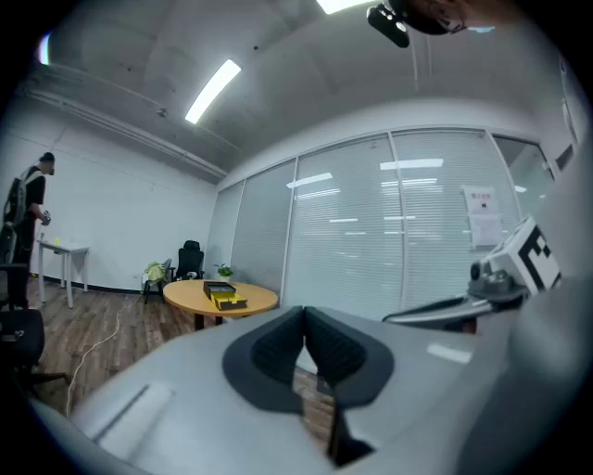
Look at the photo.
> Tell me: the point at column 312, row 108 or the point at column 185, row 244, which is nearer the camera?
It's the point at column 312, row 108.
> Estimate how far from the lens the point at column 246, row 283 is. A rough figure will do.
I'd say 178 centimeters.
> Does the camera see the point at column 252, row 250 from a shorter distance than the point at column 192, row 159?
Yes
